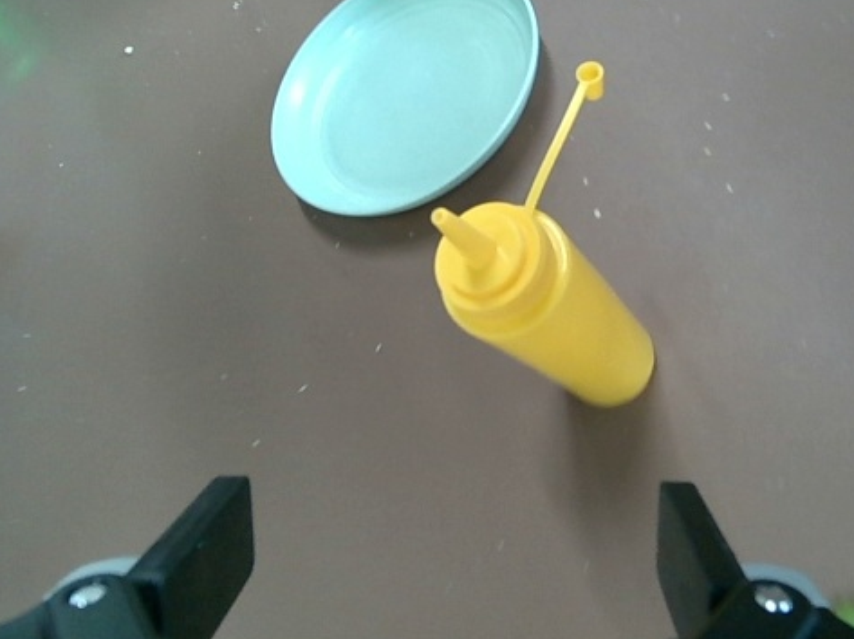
To grasp the plate @ [405, 87], the jaws have to slide left.
To grasp the yellow squeeze bottle @ [522, 289], the jaws have to slide right.
In the pointing direction, the distance still to close between the jaws and the plate @ [405, 87] is 13.0 inches.
The remaining forward travel before the fingers are even with the yellow squeeze bottle @ [522, 289] is 2.3 inches.
